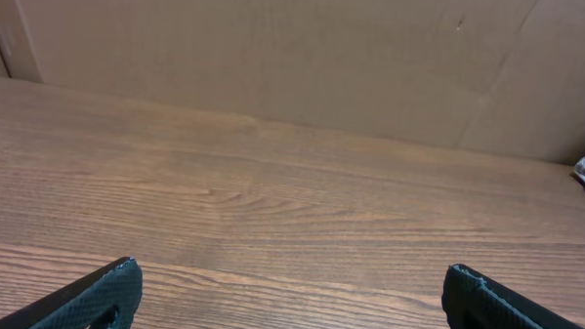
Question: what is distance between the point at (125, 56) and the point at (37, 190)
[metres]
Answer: About 0.31 metres, straight-line.

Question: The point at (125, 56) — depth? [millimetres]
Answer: Approximately 561 millimetres.

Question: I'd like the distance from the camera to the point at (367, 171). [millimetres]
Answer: Depth: 504 millimetres.

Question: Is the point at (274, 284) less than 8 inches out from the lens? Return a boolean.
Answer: false

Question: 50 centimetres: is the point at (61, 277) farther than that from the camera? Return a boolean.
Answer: false

